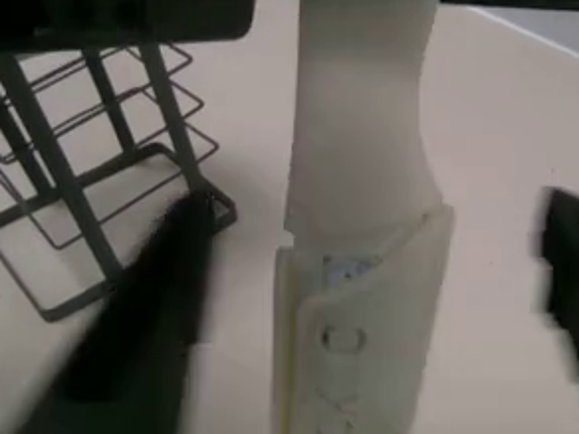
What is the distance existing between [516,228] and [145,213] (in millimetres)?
255

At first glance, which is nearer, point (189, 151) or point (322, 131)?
point (322, 131)

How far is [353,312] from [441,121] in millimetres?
425

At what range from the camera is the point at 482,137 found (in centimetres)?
49.2

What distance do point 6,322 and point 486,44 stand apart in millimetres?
464

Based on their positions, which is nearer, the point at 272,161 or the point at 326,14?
the point at 326,14

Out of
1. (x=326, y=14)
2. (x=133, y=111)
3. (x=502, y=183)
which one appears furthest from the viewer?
(x=133, y=111)

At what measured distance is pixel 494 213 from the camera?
0.431m

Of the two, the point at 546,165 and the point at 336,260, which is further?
the point at 546,165

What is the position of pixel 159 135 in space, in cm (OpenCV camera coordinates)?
(-10.4, -6.5, 52.8)

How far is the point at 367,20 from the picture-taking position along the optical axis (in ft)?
0.314

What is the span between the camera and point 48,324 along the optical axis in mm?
402

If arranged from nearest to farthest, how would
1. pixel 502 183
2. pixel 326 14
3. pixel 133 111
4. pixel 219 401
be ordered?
pixel 326 14 → pixel 219 401 → pixel 502 183 → pixel 133 111

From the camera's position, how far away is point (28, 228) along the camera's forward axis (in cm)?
46.6

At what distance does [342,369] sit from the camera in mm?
118

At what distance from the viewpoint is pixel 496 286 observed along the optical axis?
0.384m

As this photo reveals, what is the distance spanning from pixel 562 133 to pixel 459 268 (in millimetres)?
170

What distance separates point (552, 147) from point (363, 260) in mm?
417

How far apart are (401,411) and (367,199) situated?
0.047 m

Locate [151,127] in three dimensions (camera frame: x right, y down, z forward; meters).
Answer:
(-0.111, -0.073, 0.535)

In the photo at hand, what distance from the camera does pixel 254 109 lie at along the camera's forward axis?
543 mm

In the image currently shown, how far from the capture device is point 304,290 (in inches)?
4.49

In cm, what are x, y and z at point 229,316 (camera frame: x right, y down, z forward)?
(-3.6, 6.0, 38.9)
